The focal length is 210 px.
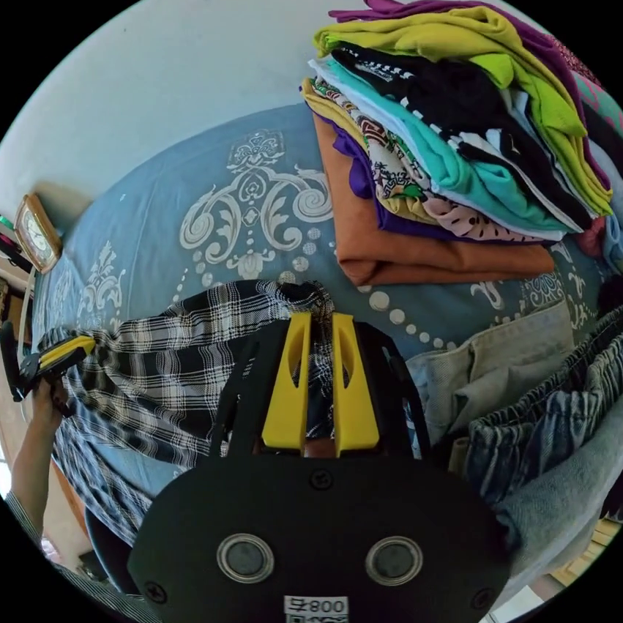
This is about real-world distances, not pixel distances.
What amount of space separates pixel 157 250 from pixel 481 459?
49.1 centimetres

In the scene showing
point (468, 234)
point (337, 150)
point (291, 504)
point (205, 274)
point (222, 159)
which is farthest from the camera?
point (222, 159)

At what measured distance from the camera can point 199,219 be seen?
310mm

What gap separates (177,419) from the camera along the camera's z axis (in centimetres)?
22.3

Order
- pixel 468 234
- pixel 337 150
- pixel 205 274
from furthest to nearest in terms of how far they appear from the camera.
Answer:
pixel 205 274 > pixel 337 150 > pixel 468 234

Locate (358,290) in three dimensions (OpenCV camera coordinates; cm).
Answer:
(5.5, -2.5, 23.6)

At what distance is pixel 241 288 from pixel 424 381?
0.741 feet

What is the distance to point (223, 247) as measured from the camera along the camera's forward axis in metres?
0.284

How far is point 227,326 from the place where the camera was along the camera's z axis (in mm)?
243

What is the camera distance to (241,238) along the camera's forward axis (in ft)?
0.929

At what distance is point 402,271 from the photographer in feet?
0.679

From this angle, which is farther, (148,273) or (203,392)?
(148,273)

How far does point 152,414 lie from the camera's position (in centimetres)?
22.9

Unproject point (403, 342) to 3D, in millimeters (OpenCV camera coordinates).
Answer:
(103, 34, 212)

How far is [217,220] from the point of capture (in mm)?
302

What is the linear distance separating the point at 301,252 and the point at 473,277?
0.724 ft

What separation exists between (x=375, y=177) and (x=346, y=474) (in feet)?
0.604

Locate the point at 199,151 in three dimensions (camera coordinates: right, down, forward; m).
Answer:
(-0.281, -0.399, 0.377)

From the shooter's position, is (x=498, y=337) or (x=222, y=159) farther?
(x=222, y=159)

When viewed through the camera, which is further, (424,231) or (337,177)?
(337,177)

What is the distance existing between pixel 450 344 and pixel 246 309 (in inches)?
9.66

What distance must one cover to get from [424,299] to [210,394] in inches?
11.28

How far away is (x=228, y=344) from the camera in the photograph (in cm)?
23.8
